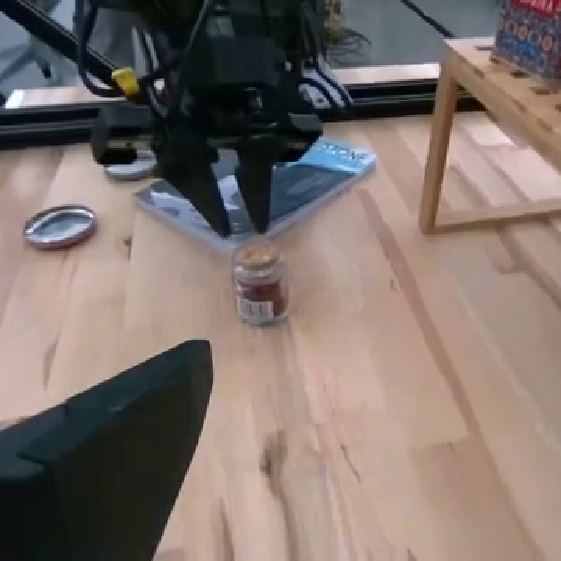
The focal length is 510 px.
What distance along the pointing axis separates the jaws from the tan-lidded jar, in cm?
24.1 cm

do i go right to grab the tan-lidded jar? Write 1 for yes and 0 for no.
0

